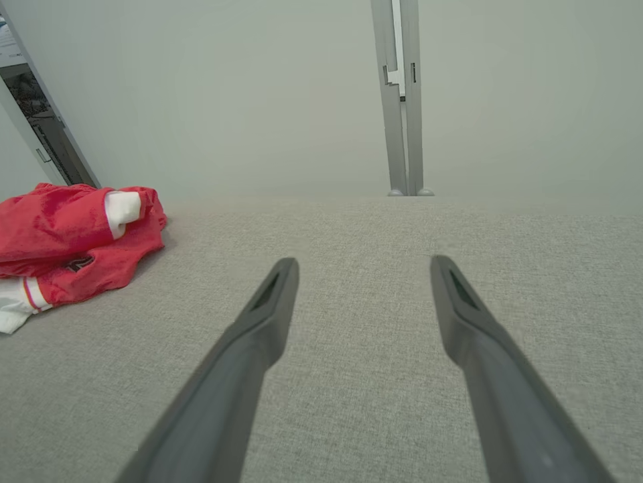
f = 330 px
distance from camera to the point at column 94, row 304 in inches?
Around 14.6 inches.
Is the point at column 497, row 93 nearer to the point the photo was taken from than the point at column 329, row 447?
No.
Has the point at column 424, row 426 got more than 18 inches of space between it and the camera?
No.
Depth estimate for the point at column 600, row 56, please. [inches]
Around 19.2 inches.
